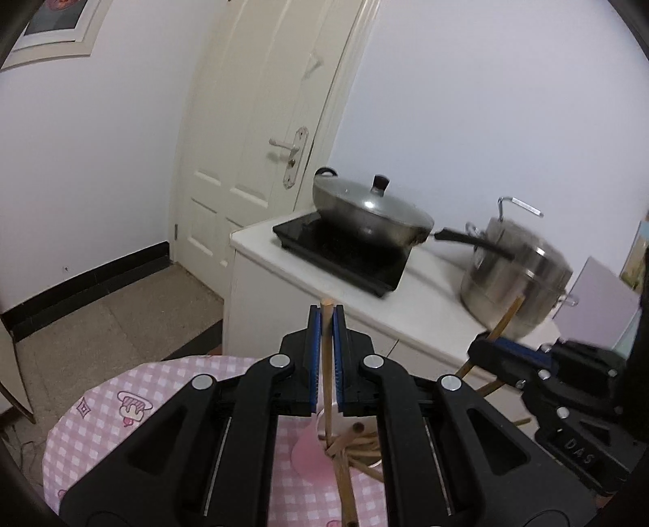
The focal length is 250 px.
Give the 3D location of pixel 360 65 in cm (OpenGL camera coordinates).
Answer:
(12.2, 66.0, -71.7)

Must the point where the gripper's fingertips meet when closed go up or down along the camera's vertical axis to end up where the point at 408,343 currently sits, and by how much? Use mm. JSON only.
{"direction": "down", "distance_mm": 131}

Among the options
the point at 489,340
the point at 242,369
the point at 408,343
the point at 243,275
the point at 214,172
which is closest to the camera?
the point at 489,340

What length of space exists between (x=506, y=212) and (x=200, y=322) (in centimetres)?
145.5

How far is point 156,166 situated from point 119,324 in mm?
913

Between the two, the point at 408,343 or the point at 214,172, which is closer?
the point at 408,343

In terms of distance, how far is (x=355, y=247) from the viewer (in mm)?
562

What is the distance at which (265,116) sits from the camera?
936mm

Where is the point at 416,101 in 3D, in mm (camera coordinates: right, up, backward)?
(298, 493, -687)

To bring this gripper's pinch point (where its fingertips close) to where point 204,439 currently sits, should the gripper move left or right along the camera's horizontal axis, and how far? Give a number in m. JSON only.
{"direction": "left", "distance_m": 0.032}

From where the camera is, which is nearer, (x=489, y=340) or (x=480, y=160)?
(x=489, y=340)

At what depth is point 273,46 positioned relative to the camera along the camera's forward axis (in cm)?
81.5

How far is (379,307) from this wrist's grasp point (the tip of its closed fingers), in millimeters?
348

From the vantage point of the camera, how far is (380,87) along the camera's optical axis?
28.34 inches

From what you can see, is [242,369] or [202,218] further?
[202,218]

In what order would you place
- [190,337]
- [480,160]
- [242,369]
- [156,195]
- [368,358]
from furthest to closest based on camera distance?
[156,195] > [190,337] > [480,160] > [242,369] > [368,358]

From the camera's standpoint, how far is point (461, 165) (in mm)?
692

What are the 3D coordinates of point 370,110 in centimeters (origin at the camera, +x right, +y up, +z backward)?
(15.0, 48.1, -76.2)

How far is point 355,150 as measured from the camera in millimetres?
830

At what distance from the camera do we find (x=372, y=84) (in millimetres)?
726

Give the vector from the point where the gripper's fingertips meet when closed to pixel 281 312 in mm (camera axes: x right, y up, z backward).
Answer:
(-95, -96, -379)

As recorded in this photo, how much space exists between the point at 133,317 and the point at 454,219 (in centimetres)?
152.7

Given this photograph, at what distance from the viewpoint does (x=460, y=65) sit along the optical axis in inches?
22.65

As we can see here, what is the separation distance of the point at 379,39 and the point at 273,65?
18.19 inches

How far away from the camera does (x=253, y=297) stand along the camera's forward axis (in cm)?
53.3

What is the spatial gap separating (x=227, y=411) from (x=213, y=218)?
4.356 ft

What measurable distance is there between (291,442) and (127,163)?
1.458m
